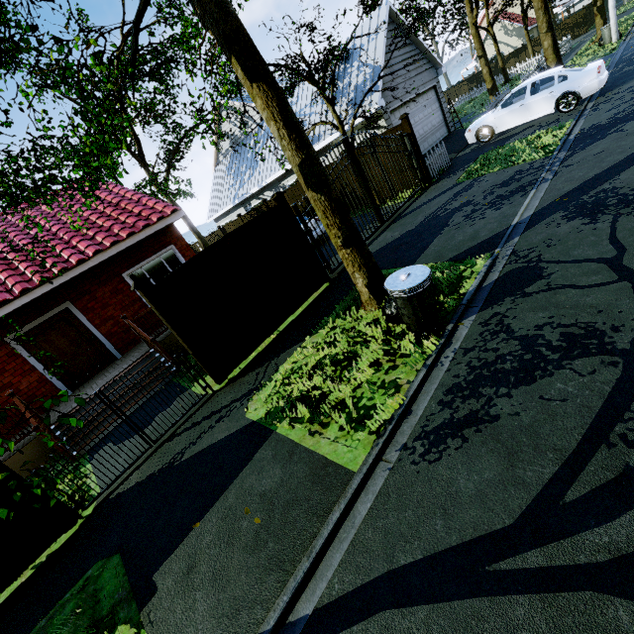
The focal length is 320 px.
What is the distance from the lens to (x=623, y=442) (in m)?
2.48

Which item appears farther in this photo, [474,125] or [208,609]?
[474,125]

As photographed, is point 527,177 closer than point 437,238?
No

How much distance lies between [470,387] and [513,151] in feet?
32.4

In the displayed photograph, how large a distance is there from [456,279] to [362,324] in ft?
6.18

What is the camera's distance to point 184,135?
20.6m

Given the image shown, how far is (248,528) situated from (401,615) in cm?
186

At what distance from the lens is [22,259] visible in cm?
939

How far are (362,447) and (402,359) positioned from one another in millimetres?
1496

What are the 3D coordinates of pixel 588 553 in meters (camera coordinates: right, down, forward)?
(1.78, 1.55, 2.08)

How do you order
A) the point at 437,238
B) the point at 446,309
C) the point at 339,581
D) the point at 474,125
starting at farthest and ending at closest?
1. the point at 474,125
2. the point at 437,238
3. the point at 446,309
4. the point at 339,581

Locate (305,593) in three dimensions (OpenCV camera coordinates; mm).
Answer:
(-99, 2410, 2760)

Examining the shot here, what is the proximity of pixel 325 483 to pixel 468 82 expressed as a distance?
183 feet

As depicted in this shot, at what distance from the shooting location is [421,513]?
2.80 metres

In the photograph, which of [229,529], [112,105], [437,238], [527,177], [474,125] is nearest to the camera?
[229,529]

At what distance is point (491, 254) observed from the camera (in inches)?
232

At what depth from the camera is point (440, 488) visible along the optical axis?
9.50ft

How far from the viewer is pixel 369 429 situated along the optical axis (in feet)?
12.8

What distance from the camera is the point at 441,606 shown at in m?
2.23

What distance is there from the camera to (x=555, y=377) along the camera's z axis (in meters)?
3.21

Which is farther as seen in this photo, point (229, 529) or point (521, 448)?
point (229, 529)

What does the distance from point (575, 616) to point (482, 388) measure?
6.42 ft

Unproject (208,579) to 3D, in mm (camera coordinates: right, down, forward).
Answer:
(-1117, 2699, 3266)
